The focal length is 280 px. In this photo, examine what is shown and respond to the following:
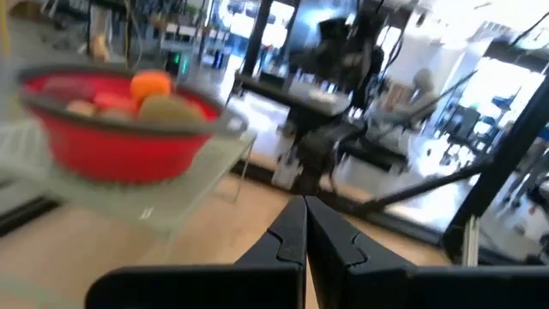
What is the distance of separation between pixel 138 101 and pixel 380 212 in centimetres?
60.0

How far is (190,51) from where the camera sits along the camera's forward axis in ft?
16.067

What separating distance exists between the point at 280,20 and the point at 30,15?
5.485m

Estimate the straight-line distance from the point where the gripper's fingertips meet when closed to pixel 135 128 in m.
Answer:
0.166

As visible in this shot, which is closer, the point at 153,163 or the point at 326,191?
the point at 153,163

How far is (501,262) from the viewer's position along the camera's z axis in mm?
642

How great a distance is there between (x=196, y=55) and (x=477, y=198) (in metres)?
5.121

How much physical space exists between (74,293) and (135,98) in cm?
23.4

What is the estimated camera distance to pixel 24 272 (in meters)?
0.319

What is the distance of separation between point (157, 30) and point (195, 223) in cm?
500.0

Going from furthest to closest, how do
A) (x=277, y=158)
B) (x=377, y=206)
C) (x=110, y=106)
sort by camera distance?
1. (x=277, y=158)
2. (x=377, y=206)
3. (x=110, y=106)

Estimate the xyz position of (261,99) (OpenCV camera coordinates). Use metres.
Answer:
(-0.066, -0.246, 1.174)

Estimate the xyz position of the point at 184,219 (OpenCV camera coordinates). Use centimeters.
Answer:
(-8.7, 5.8, 25.9)

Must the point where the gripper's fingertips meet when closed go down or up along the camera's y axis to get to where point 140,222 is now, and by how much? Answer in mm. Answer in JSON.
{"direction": "down", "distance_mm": 38}

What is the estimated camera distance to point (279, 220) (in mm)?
84

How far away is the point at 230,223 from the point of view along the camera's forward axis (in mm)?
510

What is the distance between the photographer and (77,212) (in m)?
0.425

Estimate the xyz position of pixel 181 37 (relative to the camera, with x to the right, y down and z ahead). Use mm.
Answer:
(-1639, -2068, 4753)

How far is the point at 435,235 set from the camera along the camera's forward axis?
0.674m

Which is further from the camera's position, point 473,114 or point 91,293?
point 473,114

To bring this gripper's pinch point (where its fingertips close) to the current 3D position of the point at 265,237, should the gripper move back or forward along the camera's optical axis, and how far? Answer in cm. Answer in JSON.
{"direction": "back", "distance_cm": 3.7}

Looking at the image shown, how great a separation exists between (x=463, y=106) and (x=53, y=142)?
5.099 meters

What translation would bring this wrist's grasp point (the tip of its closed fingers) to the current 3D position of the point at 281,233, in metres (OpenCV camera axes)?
(-0.009, 0.001, -0.036)

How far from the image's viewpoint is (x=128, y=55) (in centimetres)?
446.5

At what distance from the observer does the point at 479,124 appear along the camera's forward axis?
422.5 centimetres

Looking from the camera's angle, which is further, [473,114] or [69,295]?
[473,114]

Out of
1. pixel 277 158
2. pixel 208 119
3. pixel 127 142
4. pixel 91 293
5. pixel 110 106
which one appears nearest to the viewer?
pixel 91 293
